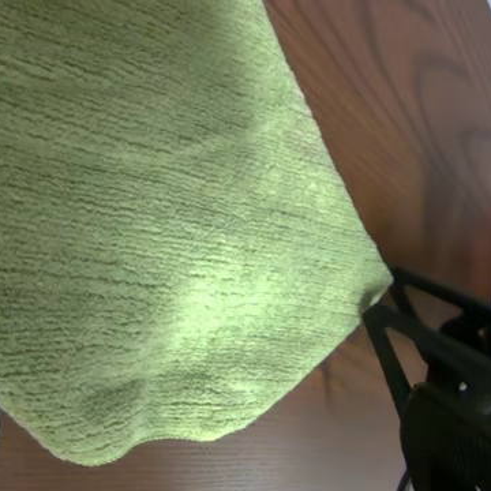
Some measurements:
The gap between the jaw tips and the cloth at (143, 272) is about 10 cm.
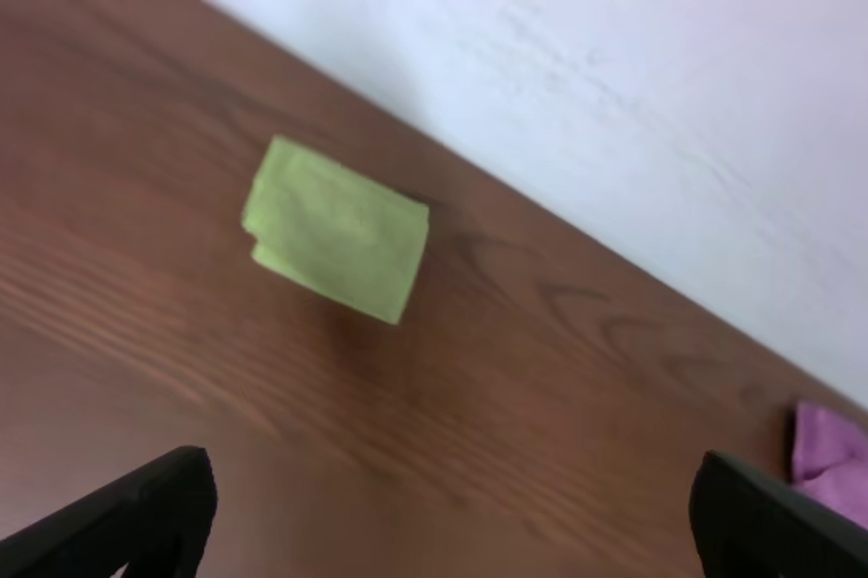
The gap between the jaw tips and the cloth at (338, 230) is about 39 cm.
